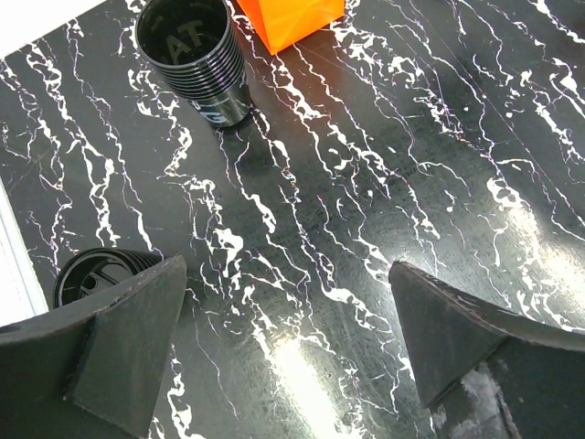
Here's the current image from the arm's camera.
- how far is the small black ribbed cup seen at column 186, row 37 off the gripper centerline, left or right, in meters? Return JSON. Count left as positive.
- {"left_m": 0.114}
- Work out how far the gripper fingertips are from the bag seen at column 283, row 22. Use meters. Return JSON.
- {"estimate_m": 0.379}
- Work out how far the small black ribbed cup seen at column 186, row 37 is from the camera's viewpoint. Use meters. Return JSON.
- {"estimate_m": 0.373}
